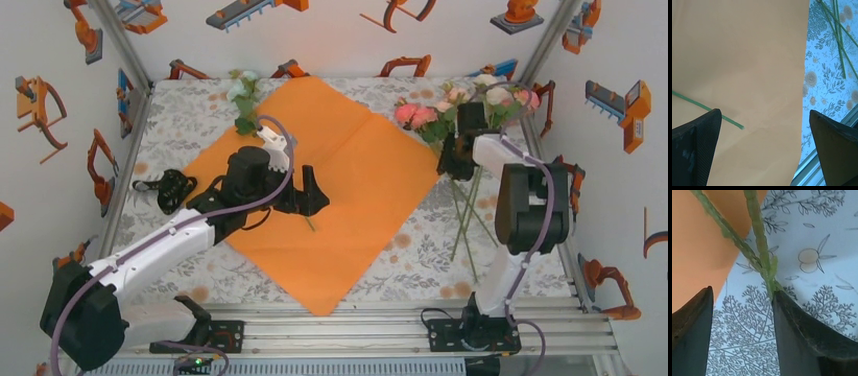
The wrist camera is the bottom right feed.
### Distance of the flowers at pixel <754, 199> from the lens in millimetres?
about 137 mm

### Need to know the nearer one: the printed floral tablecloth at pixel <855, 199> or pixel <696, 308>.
pixel <696, 308>

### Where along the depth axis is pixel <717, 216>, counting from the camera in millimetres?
about 142 mm

